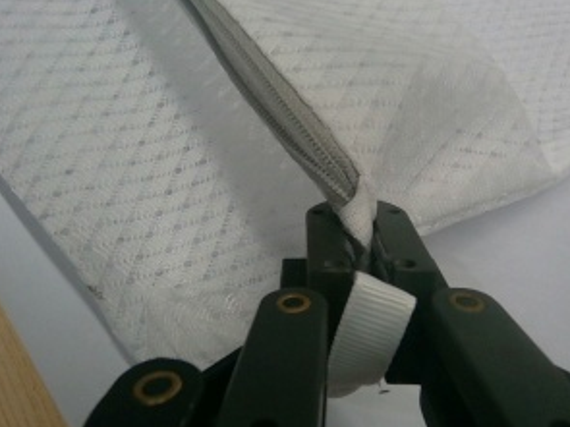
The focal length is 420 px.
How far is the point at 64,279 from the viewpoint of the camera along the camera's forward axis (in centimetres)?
14.4

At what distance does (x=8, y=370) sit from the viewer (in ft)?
0.45

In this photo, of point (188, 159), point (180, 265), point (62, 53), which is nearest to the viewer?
point (180, 265)

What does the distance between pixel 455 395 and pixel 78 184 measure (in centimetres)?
13.8

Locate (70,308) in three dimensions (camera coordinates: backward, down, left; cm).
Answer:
(-14.1, 3.1, 6.9)

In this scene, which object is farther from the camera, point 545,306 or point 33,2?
point 33,2

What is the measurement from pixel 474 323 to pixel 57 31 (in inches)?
7.39

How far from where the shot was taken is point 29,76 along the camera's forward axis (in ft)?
0.56

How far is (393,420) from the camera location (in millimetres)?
125

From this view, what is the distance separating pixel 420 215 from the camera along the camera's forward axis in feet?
0.43

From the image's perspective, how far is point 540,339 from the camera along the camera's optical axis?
125mm

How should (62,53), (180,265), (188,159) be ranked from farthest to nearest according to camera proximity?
(62,53), (188,159), (180,265)

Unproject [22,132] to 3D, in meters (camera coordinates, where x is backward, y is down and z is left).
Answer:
(-0.160, -0.030, 0.096)

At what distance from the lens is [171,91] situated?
0.522 feet

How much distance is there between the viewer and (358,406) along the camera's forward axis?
0.13 meters

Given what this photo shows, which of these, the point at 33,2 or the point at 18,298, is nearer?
the point at 18,298

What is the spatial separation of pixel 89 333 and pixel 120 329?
1.2 centimetres

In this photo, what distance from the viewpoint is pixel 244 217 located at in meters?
0.13

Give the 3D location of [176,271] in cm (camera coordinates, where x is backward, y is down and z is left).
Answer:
(-12.2, 1.7, 3.1)

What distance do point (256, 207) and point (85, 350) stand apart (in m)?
0.07

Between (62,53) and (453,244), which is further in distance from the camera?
(62,53)

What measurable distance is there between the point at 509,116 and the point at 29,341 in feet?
0.60

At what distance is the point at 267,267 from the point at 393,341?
58 mm
